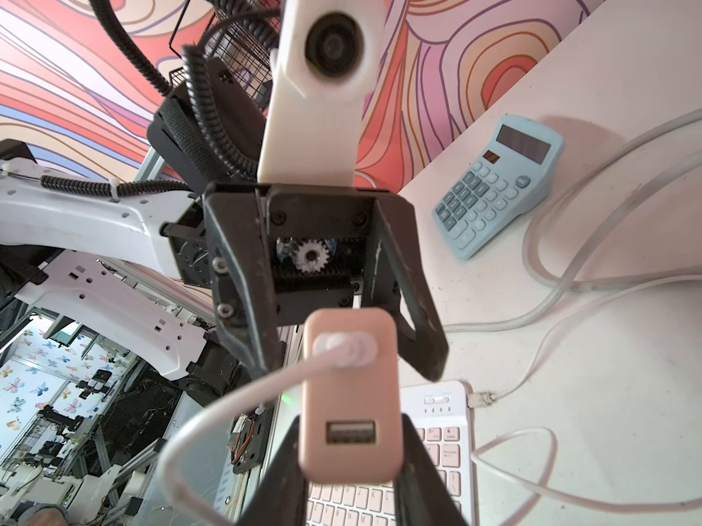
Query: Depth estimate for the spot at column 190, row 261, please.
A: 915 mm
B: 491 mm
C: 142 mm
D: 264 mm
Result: D
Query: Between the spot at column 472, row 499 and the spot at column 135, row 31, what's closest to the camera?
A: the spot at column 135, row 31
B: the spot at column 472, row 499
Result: B
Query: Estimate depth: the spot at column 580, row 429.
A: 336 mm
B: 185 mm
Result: B
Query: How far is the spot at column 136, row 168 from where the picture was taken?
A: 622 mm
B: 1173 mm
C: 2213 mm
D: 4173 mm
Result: A
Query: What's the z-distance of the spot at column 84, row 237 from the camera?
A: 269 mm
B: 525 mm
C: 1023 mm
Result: A
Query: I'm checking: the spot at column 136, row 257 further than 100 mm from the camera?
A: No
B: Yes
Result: B
